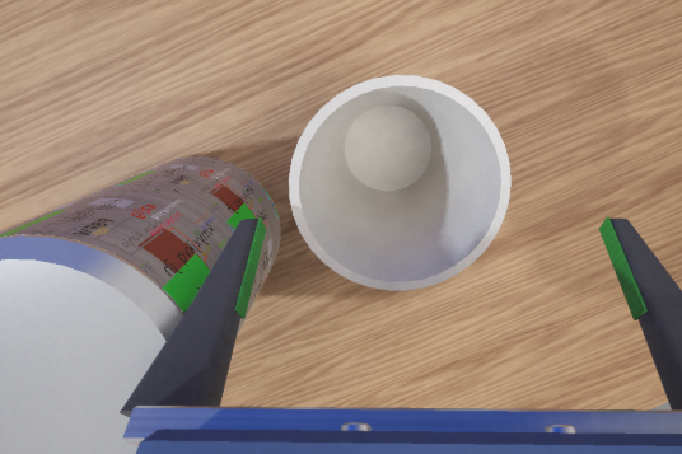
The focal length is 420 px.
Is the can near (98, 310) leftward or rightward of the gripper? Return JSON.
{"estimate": "left"}

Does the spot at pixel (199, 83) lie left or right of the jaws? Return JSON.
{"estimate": "left"}

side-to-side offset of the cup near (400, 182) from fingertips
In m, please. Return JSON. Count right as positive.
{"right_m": -0.007}

